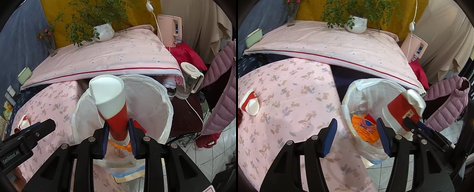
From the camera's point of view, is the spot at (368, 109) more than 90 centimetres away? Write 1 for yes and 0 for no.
0
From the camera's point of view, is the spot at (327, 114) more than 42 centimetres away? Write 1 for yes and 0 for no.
0
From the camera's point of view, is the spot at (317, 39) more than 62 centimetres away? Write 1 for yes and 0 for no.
0
